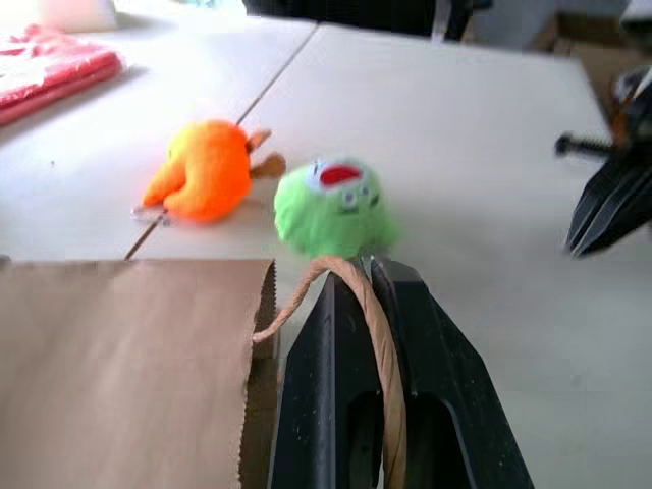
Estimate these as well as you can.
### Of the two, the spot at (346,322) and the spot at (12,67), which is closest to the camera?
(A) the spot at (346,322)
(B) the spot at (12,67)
A

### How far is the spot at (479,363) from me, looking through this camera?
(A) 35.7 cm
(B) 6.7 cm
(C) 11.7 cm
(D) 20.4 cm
B

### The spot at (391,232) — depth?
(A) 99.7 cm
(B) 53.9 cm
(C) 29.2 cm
C

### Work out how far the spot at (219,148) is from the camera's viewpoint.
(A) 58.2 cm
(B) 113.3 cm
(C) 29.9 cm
C

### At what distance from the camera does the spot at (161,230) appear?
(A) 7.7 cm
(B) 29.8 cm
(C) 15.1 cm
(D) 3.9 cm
B

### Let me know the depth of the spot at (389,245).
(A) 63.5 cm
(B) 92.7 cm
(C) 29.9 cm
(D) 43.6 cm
C

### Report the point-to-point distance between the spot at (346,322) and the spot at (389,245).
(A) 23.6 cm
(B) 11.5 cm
A

